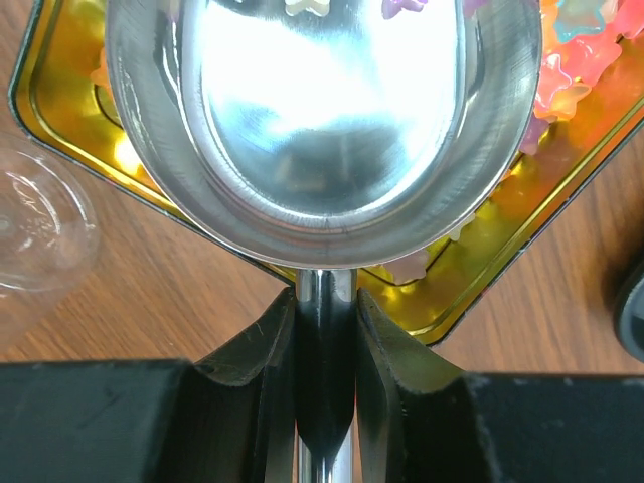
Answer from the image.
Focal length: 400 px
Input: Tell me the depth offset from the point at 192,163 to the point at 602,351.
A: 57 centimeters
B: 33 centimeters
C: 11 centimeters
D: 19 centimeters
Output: C
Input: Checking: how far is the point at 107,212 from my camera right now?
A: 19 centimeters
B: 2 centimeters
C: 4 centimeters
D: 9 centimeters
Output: A
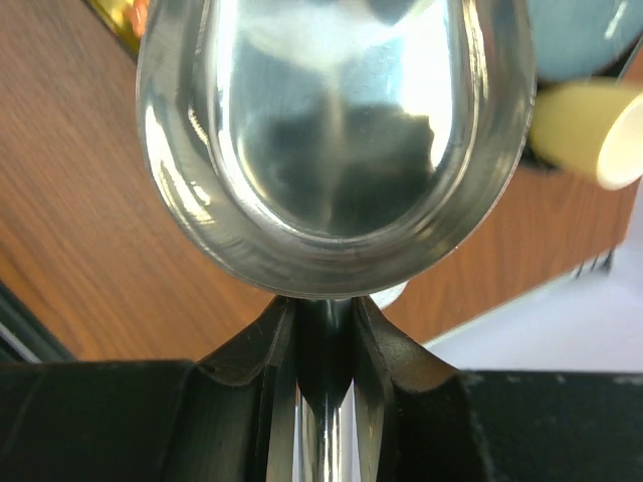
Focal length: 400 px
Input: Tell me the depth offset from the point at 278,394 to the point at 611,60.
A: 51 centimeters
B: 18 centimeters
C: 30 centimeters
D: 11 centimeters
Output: C
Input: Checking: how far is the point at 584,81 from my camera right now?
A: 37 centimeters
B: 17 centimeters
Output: A
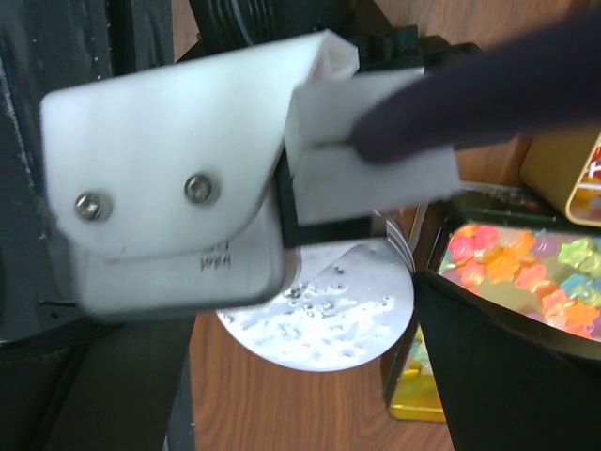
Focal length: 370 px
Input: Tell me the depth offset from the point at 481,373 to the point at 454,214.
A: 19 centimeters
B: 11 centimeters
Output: B
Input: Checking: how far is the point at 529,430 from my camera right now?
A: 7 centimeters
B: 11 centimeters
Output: A
